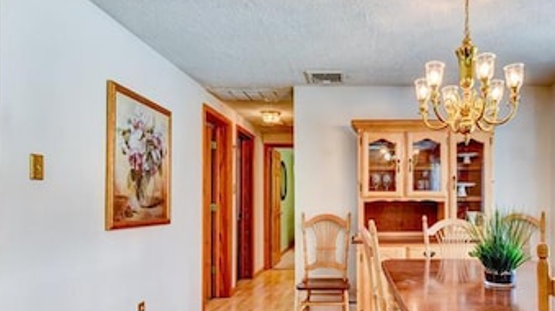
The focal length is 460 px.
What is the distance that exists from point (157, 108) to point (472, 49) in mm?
2223

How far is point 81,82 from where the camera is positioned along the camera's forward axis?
2.67m

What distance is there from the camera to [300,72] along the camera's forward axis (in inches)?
154

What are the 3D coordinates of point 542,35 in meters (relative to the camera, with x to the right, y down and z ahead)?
(1.70, -0.78, 2.79)

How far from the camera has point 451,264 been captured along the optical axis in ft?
8.41

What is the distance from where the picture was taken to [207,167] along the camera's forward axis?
15.3 feet

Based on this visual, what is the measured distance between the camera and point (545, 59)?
10.7ft

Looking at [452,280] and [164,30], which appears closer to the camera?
[452,280]

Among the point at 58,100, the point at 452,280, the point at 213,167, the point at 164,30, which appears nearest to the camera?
the point at 452,280

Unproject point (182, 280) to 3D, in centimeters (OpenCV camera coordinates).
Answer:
(-76, 105, 391)

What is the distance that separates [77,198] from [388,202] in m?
2.57

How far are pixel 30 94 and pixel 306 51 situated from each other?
175 centimetres

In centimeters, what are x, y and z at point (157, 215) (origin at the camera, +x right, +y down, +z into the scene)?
(-82, 44, 344)

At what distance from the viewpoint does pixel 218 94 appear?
4795 mm

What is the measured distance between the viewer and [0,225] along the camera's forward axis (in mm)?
2048

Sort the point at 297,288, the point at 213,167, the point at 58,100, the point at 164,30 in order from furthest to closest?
the point at 213,167 → the point at 297,288 → the point at 164,30 → the point at 58,100

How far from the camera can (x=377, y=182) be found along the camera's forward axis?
391cm

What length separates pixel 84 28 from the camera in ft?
8.93

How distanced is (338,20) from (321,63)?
88 centimetres

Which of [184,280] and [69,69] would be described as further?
[184,280]

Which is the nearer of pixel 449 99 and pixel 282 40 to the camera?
pixel 449 99

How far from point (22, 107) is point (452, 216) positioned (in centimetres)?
303

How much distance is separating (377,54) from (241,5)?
117 cm
